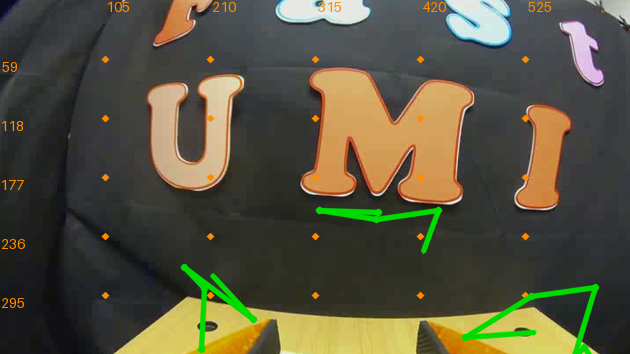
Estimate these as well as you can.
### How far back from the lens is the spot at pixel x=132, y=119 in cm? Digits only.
61

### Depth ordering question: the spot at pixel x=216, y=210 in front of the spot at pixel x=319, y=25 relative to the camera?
No

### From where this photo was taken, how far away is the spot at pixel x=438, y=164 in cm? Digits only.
54

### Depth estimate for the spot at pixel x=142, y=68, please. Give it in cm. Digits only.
59

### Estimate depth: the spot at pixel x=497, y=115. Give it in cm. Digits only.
51

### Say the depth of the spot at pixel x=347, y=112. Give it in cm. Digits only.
54

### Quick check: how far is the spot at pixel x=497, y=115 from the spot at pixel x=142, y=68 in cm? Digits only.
89

